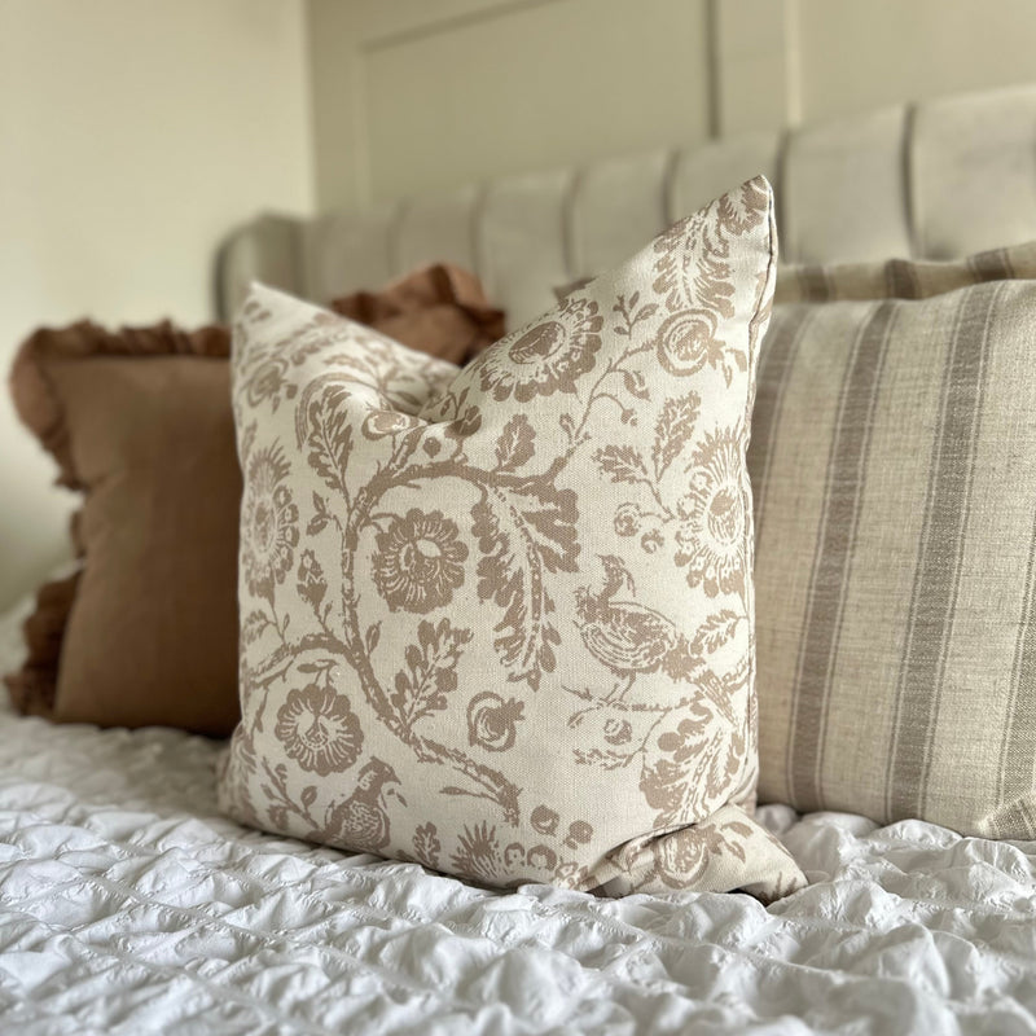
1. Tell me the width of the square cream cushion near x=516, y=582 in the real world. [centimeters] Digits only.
53.0
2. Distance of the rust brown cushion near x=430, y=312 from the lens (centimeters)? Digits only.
180.3
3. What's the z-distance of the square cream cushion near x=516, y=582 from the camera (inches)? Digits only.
47.2
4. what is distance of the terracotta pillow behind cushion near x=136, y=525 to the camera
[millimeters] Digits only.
1627
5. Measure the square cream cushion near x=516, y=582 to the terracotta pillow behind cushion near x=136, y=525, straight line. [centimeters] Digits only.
58.2
